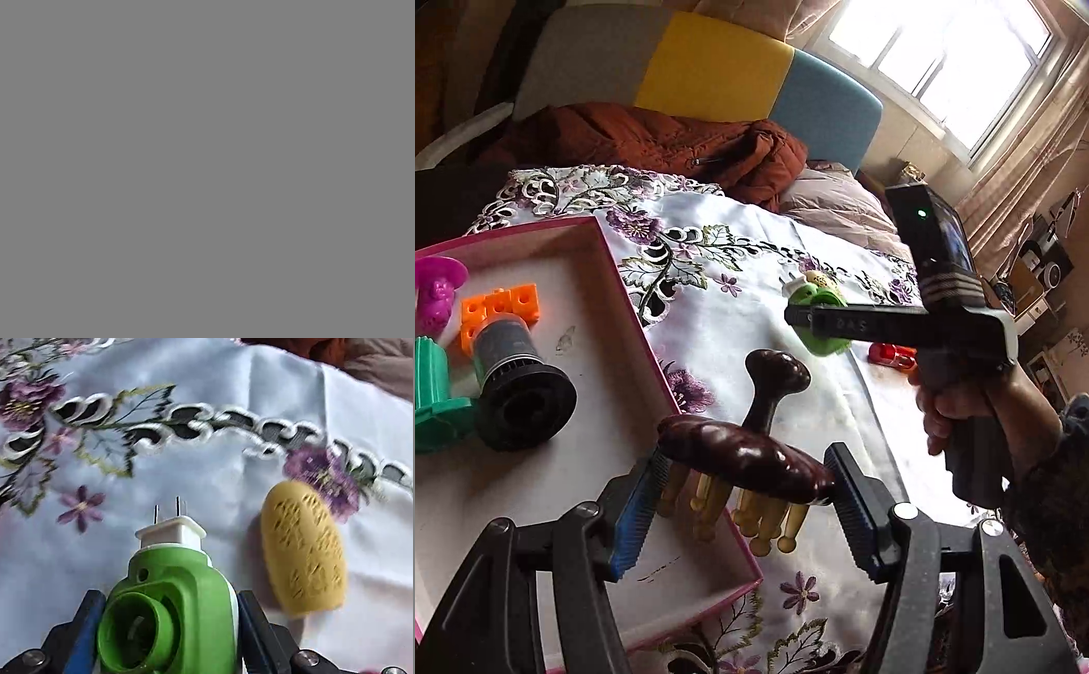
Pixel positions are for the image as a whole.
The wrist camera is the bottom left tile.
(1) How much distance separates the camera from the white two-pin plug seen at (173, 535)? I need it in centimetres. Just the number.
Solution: 12.2
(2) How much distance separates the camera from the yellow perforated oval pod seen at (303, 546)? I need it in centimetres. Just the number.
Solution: 14.4
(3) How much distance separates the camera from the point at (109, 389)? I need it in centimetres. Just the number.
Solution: 21.8
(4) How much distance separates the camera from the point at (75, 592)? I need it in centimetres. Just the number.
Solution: 14.1
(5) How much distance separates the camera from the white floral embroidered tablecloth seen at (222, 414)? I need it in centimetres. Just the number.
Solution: 21.3
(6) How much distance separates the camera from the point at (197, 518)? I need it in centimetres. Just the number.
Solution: 17.0
